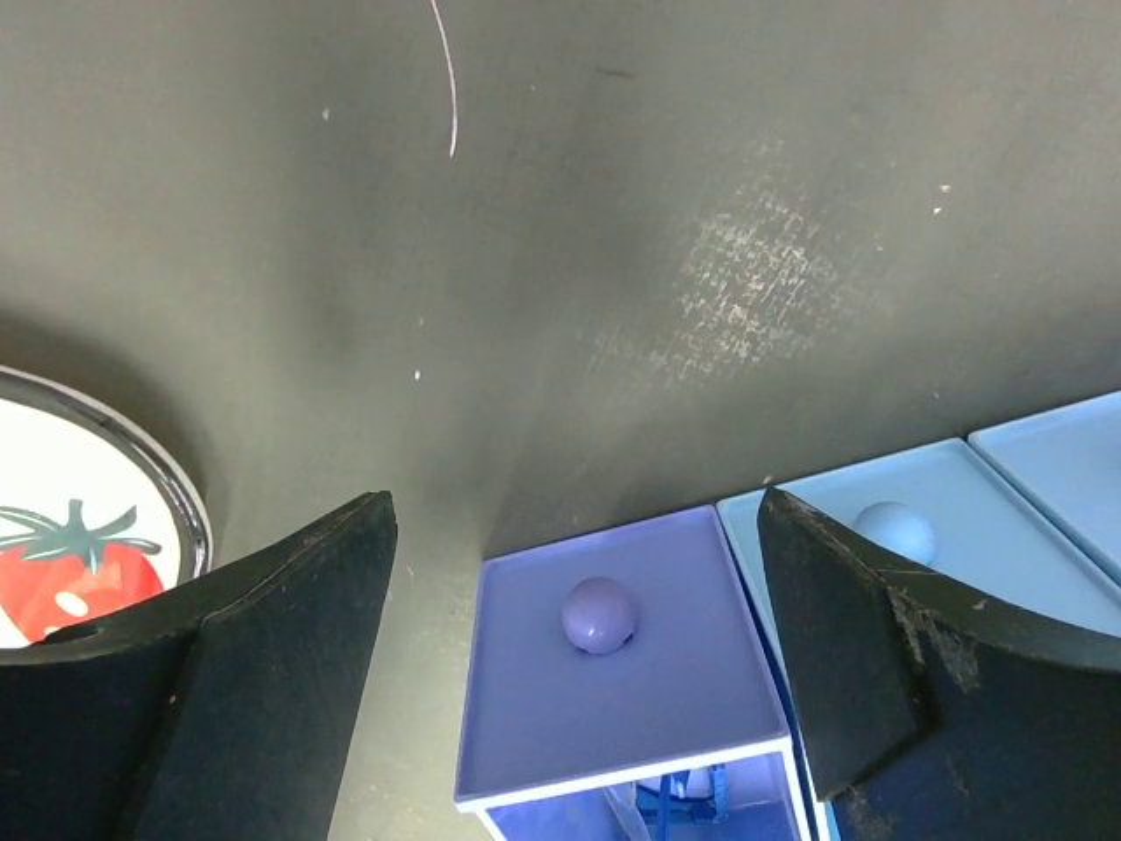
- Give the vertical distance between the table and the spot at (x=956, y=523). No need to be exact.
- 3 centimetres.
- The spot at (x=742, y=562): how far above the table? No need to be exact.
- 3 centimetres.
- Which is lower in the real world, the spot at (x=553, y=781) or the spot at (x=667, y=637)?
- The spot at (x=667, y=637).
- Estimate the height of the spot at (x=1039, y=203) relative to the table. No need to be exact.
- 0 centimetres.
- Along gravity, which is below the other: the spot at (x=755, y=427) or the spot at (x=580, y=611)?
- The spot at (x=755, y=427).
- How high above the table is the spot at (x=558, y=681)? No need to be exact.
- 5 centimetres.
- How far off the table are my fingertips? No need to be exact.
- 4 centimetres.
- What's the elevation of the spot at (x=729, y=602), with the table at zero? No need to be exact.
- 4 centimetres.
